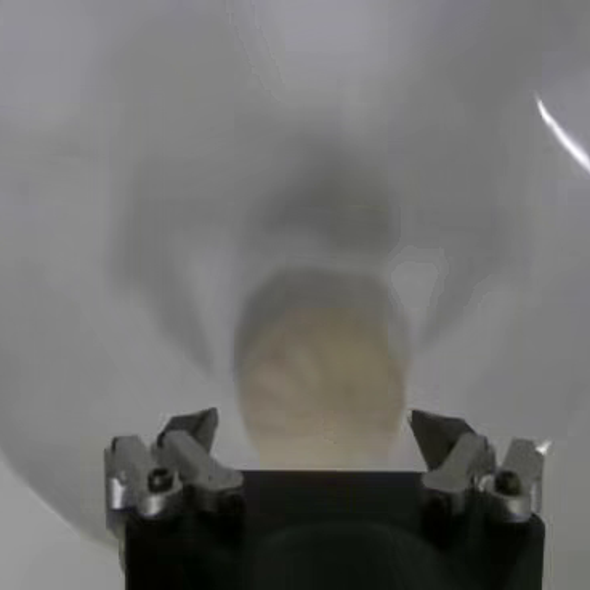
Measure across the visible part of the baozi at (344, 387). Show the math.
Real size ≈ 8.1 cm
Edges: (239, 387), (403, 387)
Size in pixels = 403 - 239 = 164 px
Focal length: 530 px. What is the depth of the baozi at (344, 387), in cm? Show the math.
Depth = focal length · real size / size in pixels = 530 · 8.1 / 164 = 26.2 cm
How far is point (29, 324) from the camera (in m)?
0.232
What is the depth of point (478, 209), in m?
0.257
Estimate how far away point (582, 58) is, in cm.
26.4
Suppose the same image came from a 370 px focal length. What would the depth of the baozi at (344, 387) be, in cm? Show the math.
Depth = focal length · real size / size in pixels = 370 · 8.1 / 164 = 18.3 cm
